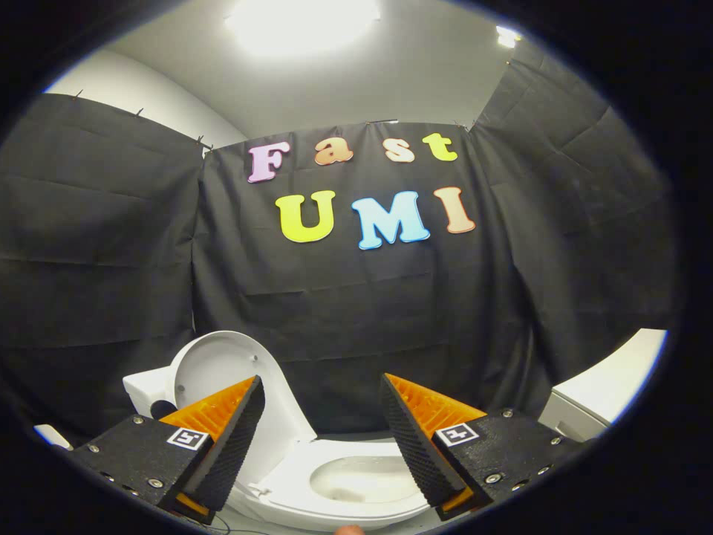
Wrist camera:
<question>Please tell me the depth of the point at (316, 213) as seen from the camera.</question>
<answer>49.6in.</answer>
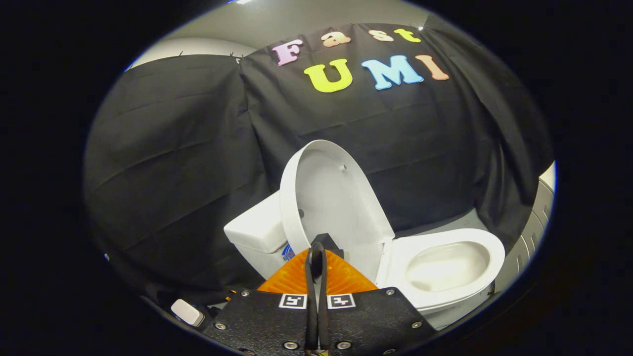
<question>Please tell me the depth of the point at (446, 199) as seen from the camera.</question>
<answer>36.2in.</answer>
